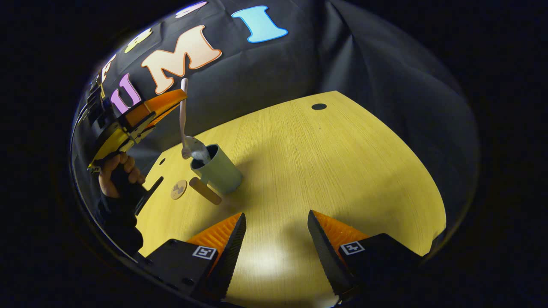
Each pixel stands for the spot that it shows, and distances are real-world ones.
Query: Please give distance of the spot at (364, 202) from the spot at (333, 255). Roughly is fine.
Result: 157 millimetres
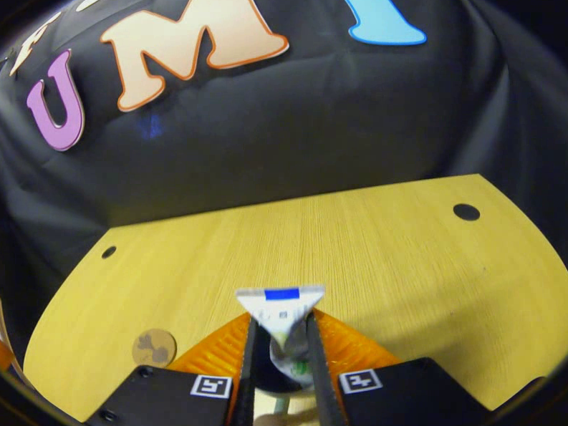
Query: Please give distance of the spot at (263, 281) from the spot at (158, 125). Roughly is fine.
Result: 403 millimetres
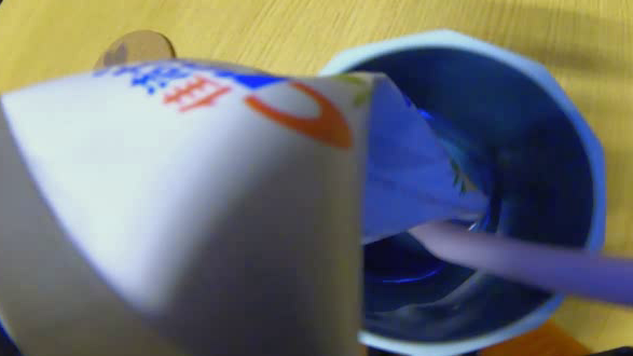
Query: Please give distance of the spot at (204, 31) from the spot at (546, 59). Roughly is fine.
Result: 211 millimetres
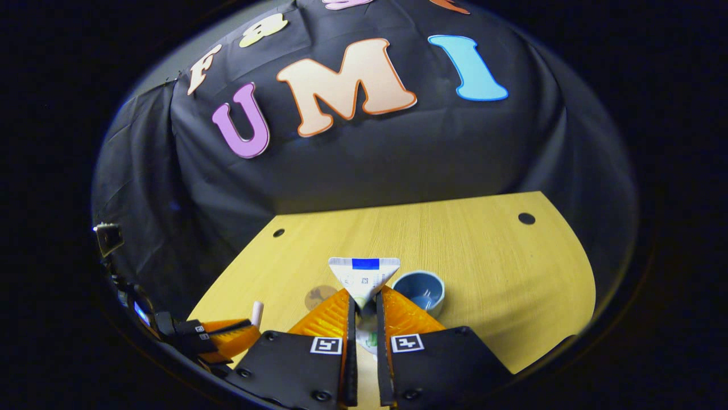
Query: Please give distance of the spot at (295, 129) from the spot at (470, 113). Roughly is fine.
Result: 521 millimetres
